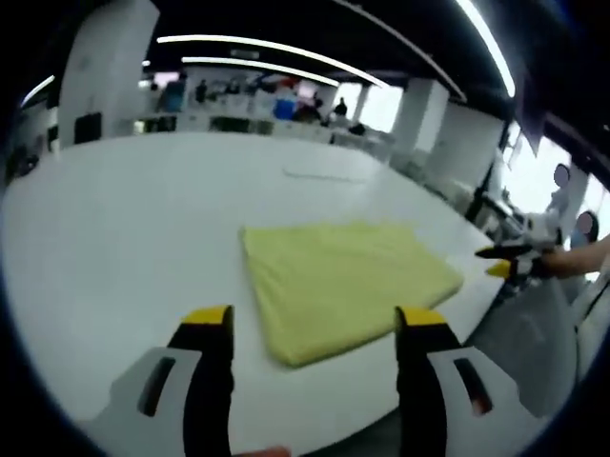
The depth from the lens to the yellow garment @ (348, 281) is 27.2 cm.
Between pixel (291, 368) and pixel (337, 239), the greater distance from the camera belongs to pixel (337, 239).
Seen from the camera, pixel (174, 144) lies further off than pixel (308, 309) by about 41.7 cm.
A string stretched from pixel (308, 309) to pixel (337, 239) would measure 16.2 cm.
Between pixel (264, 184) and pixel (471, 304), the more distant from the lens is pixel (264, 184).
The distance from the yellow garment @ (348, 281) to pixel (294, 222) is 15.5 cm.
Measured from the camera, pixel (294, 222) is 37.3 cm away.
